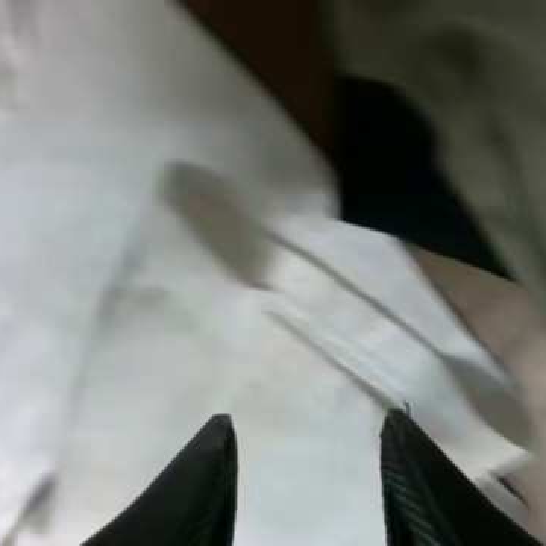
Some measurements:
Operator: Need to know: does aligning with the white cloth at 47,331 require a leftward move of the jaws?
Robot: Yes.
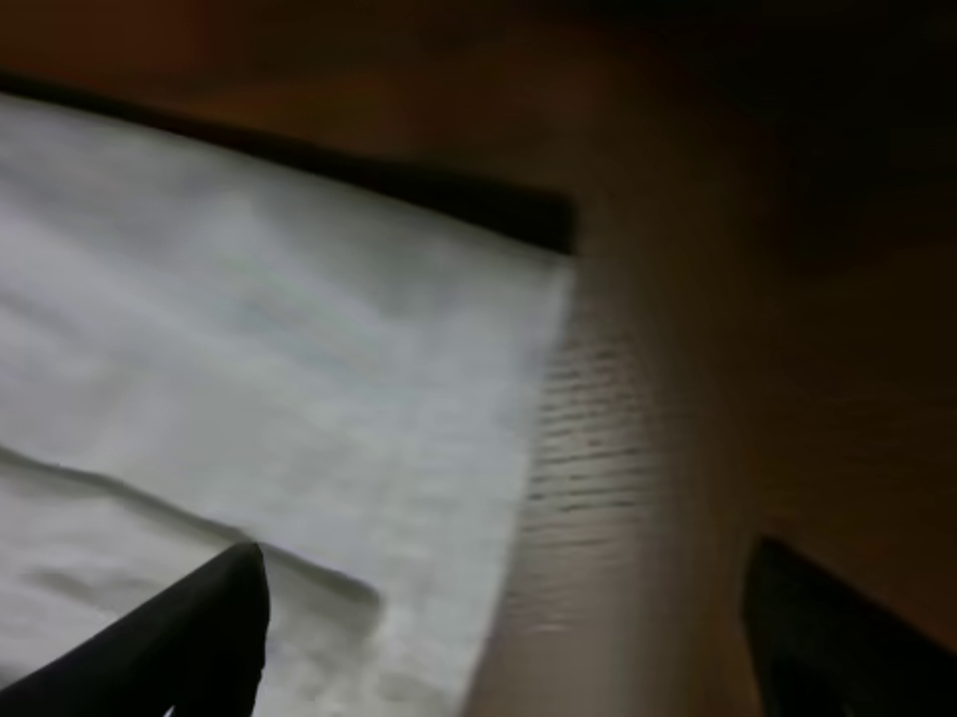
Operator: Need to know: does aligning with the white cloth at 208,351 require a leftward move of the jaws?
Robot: Yes.
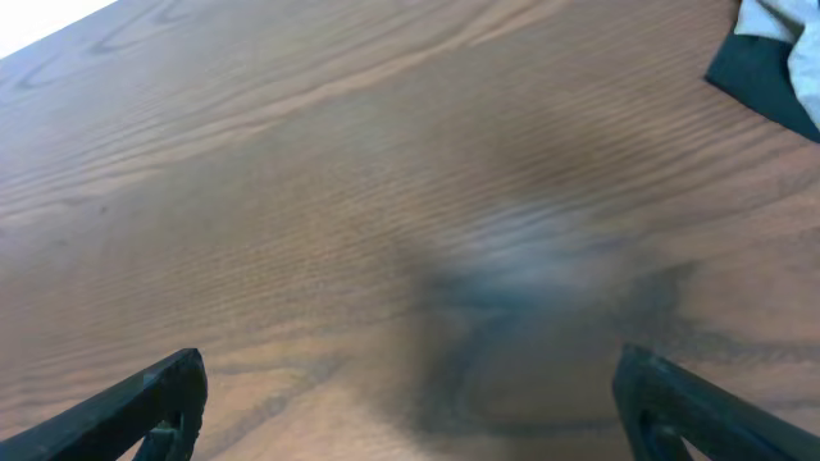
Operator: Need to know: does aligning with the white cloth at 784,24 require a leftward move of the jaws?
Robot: No.
